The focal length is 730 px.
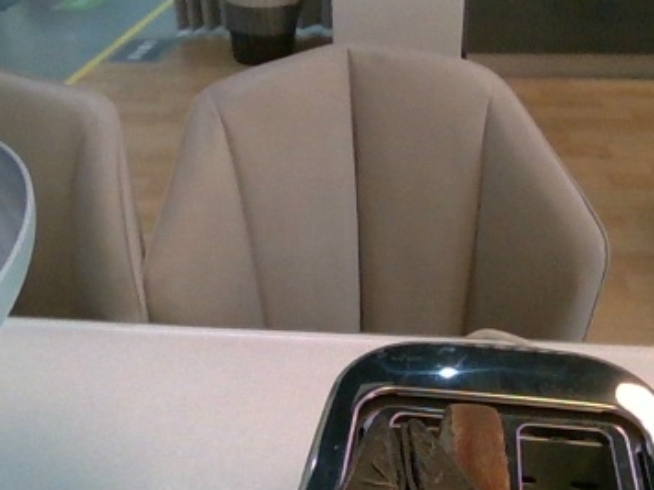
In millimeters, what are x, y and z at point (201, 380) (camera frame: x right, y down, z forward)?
(-109, 119, 634)

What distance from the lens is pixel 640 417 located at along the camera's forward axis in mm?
302

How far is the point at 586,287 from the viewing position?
78.9 cm

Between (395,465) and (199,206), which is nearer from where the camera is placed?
(395,465)

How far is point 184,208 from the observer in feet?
2.565

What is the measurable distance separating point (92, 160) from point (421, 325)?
1.407 ft

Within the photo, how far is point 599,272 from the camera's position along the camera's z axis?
2.598ft

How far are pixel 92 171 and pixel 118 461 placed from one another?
33.4cm

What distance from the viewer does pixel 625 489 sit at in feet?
0.909

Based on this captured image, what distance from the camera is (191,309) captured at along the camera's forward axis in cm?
77.2

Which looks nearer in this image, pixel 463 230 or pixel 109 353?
pixel 109 353

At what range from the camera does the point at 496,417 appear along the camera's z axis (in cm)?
25.2

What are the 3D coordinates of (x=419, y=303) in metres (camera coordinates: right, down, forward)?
(0.114, 0.073, 0.895)

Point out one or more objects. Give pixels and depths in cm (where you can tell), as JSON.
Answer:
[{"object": "toaster", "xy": [484, 371], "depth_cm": 32.9}, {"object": "bread", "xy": [478, 457], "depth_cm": 22.9}, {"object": "woven basket", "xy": [259, 0]}]

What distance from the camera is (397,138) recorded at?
84.6 cm

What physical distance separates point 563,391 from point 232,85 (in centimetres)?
60.1

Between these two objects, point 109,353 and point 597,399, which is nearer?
point 597,399

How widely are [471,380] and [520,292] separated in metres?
0.534
